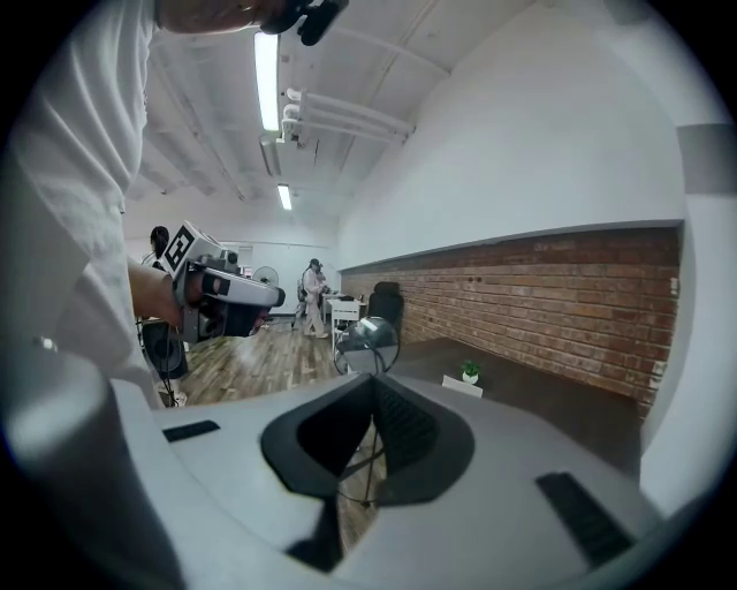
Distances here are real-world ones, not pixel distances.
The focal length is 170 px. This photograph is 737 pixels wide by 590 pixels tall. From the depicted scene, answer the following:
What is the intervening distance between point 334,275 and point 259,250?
2483 mm

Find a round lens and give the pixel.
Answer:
[370, 342]

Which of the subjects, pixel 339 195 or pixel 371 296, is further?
pixel 339 195

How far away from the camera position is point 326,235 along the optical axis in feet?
17.248

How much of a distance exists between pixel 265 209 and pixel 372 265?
4278mm

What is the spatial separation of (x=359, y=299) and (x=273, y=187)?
13.087 ft

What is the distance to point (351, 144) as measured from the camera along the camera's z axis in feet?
7.206

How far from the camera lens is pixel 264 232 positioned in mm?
4723

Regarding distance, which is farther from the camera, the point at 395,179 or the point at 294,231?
the point at 294,231

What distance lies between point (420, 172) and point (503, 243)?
104.6 centimetres

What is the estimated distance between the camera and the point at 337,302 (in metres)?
2.443

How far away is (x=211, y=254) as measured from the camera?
0.210 m

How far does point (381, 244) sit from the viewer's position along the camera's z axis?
2227mm

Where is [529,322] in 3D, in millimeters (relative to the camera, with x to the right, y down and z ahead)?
(831, 177, 726)

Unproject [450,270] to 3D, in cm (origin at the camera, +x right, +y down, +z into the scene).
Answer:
(62.1, -14.6, 129.7)

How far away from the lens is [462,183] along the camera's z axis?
0.992 metres

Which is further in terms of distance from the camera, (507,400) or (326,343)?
(326,343)

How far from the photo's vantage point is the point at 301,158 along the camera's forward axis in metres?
2.087
